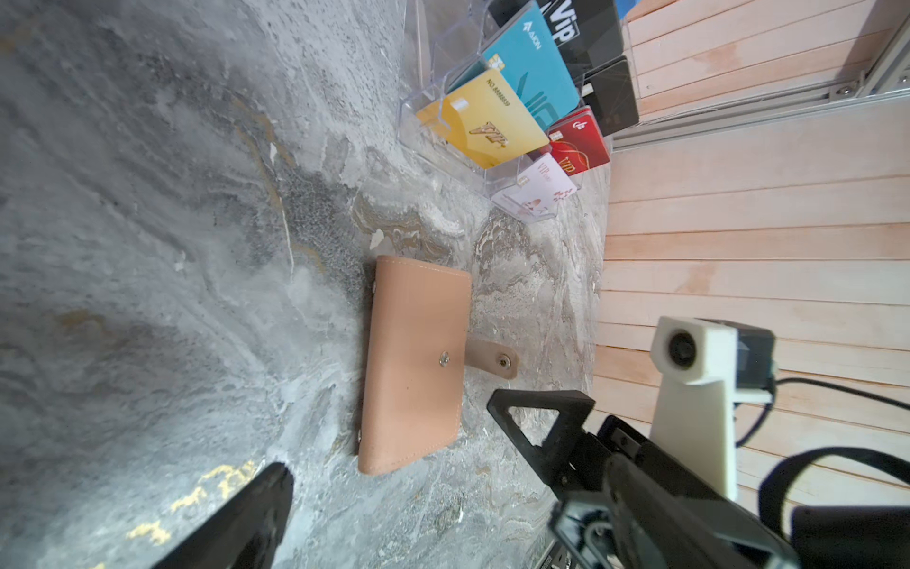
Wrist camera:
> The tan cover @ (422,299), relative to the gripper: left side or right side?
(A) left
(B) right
A
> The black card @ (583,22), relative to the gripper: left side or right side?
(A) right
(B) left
A
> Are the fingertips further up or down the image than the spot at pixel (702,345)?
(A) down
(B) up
A
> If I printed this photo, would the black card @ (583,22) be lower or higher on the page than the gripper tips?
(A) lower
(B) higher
B
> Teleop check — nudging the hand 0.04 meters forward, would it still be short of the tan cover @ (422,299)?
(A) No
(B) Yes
B
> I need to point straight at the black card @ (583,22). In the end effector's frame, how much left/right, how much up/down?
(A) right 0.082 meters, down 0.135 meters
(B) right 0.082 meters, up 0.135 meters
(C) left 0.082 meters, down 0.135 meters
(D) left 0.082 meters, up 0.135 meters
B
